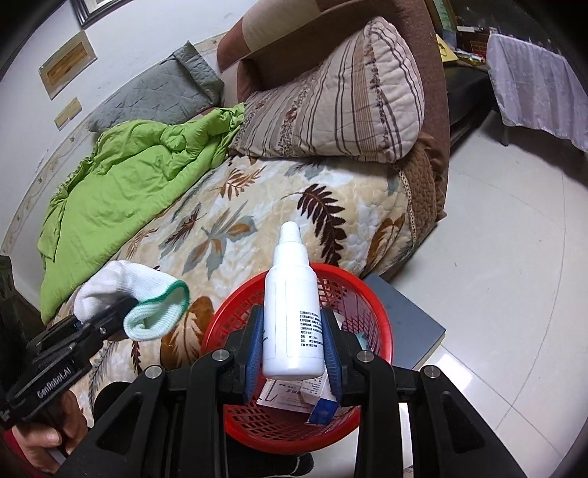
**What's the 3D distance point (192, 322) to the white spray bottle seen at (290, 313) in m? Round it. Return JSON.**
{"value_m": 0.25}

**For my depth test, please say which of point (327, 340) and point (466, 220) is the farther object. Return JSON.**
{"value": "point (466, 220)"}

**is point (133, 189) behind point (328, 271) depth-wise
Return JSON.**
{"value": true}

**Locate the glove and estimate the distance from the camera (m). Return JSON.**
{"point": [142, 283], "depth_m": 0.14}

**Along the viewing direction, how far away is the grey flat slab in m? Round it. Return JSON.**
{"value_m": 0.33}

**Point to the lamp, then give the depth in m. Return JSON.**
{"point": null, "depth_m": null}

